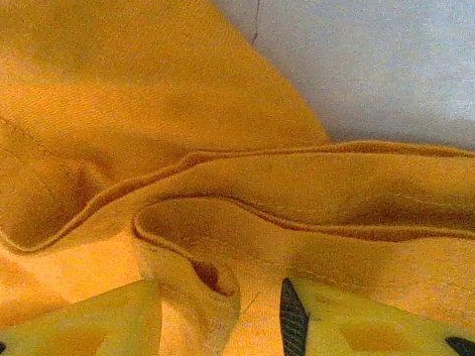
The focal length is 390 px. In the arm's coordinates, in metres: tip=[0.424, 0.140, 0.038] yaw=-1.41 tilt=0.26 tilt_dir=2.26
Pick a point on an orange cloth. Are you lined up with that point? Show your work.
Orange cloth: at (101, 138)
Where the gripper would land: (220, 298)
Error right in the picture ≈ -0.032 m
Error up in the picture ≈ 0.033 m
Picture right, in the arm's axes = (cos(yaw), sin(yaw)) = (cos(-1.41), sin(-1.41)) = (0.160, -0.987)
Picture up, in the arm's axes = (-sin(yaw), cos(yaw)) = (0.987, 0.160)
Move = error right × picture right + error up × picture up = -0.032 × (0.160, -0.987) + 0.033 × (0.987, 0.160) = (0.027, 0.037) m
Target = tip + move = (0.424, 0.140) + (0.027, 0.037) = (0.451, 0.177) m
Length of the move = √(0.027² + 0.037²) = 0.046 m
Lined up (within 0.02 m)? 0.046 ≥ 0.02, so no
